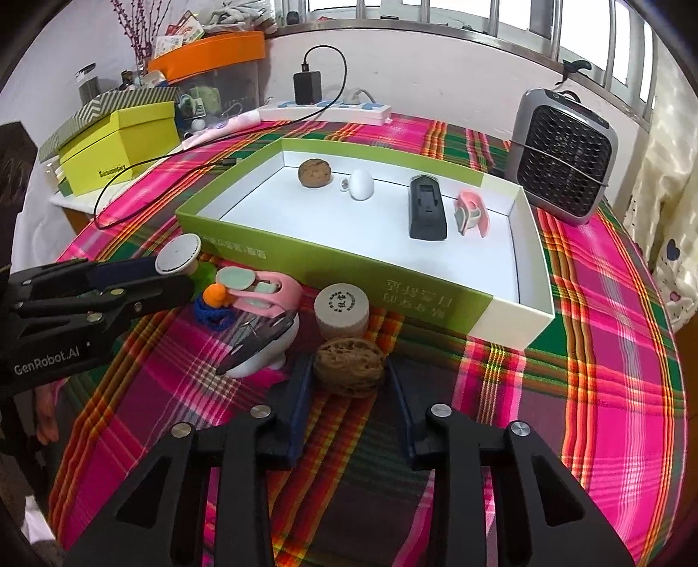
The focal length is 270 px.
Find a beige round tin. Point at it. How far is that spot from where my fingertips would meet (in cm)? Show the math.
Where the fingertips would meet: pixel (349, 366), depth ≈ 12.9 cm
Beige round tin: pixel (341, 308), depth ≈ 12.6 cm
Ahead = object depth - fingertip depth = 12.6 - 12.9 = -0.3 cm
Right of the fingertips ≈ -0.4 cm
Down from the fingertips ≈ -2.9 cm
Distance = √(ahead² + right² + down²) = √((-0.3)² + (-0.4)² + (-2.9)²) = 2.9 cm
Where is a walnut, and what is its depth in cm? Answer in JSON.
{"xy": [315, 172], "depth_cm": 21.5}
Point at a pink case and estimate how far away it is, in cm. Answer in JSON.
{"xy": [258, 288], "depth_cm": 13.5}
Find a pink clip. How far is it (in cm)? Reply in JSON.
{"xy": [470, 214], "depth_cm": 18.7}
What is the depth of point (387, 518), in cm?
8.1
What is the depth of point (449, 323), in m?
0.13
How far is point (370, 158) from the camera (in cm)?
22.3
